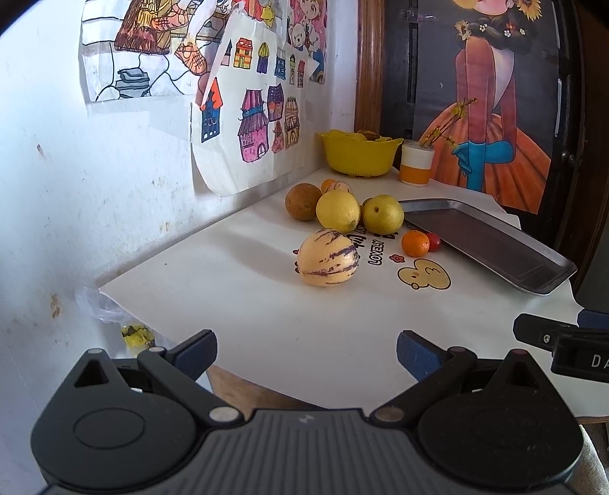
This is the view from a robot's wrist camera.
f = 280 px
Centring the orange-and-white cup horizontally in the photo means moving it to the left.
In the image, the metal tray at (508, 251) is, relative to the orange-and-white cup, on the right.
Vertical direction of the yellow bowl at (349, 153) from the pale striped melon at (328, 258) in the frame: up
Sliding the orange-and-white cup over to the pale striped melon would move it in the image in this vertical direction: down.
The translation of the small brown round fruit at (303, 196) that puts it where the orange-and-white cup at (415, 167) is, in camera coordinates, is 26.3 centimeters right, 13.7 centimeters up and 24.2 centimeters forward.
